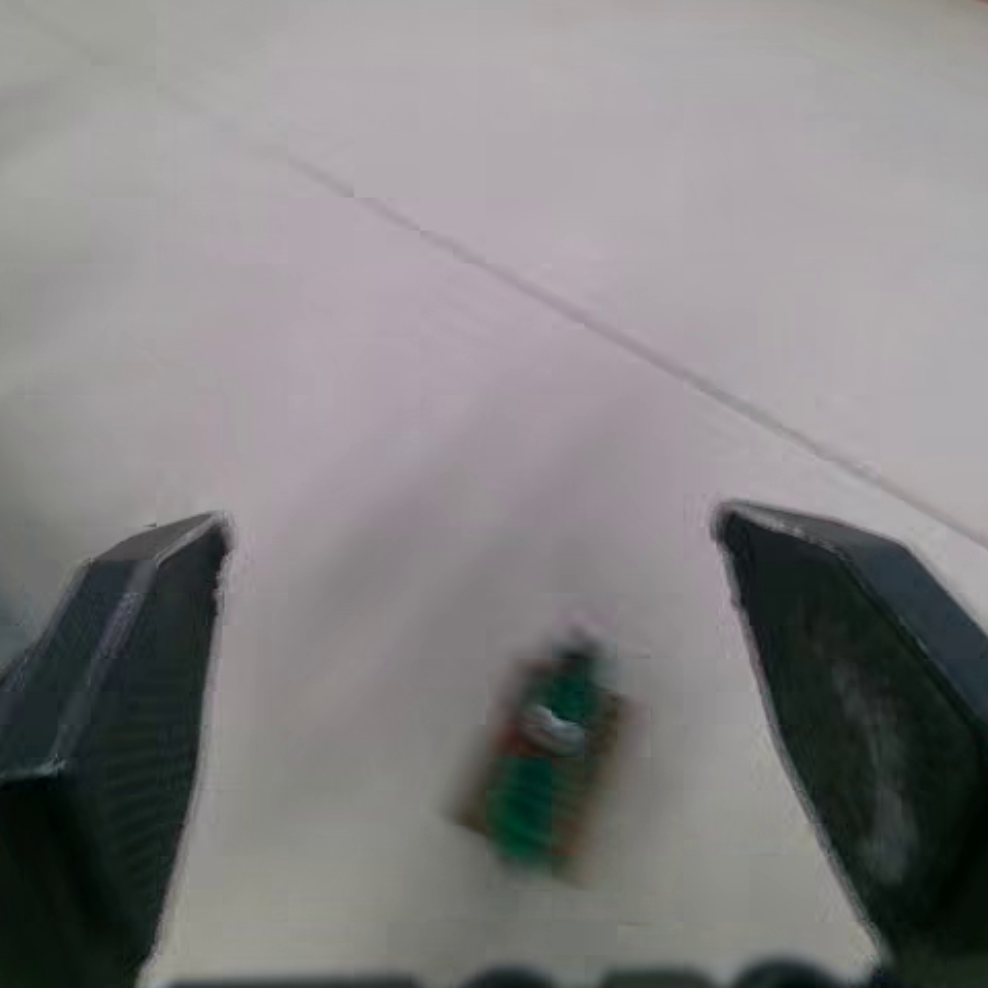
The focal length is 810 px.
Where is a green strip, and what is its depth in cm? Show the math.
Location: (544, 779)
Edges: (504, 861), (598, 648)
Size in pixels = √((598 - 504)² + (861 - 648)²) = 233 px
Physical size ≈ 4.6 cm
Distance = focal length · physical size / size in pixels = 810 · 4.6 / 233 = 16.0 cm
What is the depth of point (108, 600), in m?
0.072
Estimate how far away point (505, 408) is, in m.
0.225
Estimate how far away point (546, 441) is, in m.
0.218
